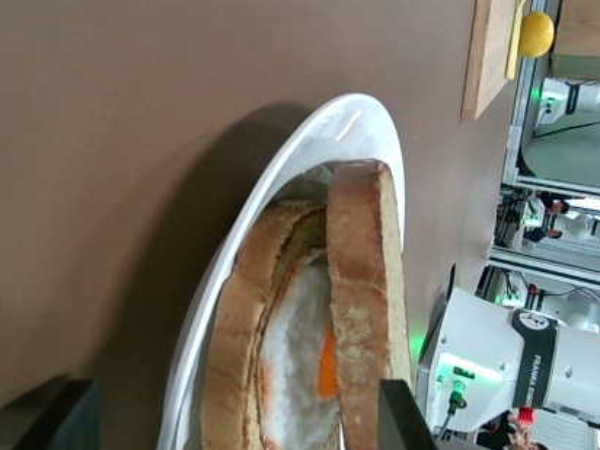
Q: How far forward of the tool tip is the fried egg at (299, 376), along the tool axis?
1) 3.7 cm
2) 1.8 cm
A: 1) 3.7 cm
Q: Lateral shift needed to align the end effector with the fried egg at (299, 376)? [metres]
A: Right 0.019 m.
